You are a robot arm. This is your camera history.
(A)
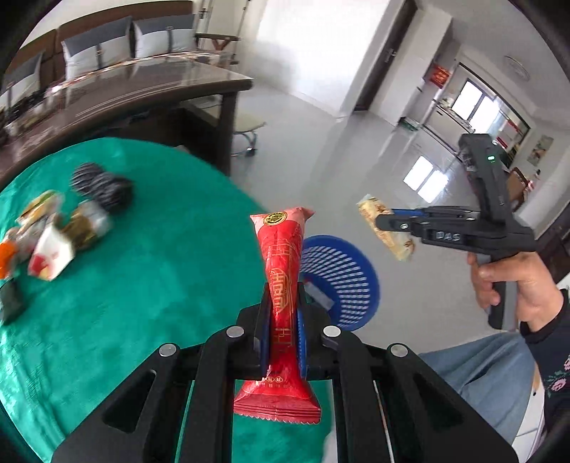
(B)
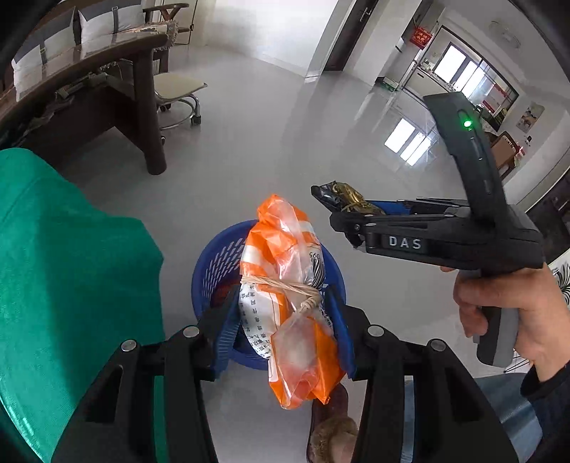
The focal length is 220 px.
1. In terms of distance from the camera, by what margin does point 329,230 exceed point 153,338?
The gap is 589 mm.
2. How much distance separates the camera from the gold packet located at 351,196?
201 mm.
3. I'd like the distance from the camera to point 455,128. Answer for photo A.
3303 mm from the camera.
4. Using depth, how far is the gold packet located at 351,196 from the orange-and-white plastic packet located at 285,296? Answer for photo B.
Around 137 mm, point to point.
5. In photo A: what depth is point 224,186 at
It's about 273 mm away.
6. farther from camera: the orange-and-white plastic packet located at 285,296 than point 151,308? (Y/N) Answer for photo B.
N
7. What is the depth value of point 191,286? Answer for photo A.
Depth: 184 mm.
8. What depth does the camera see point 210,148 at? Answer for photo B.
Its depth is about 773 mm.
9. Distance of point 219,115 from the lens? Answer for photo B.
That's 911 mm.
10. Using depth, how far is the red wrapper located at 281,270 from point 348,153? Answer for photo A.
~1580 mm
